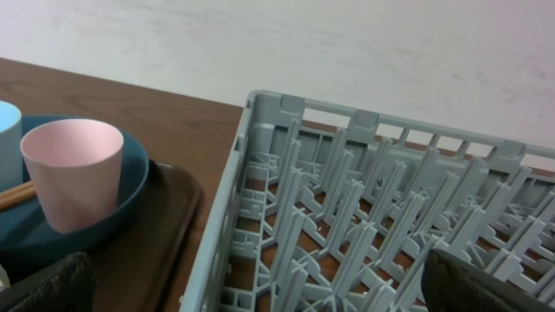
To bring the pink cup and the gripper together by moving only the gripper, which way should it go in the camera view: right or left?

left

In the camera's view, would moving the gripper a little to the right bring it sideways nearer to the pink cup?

no

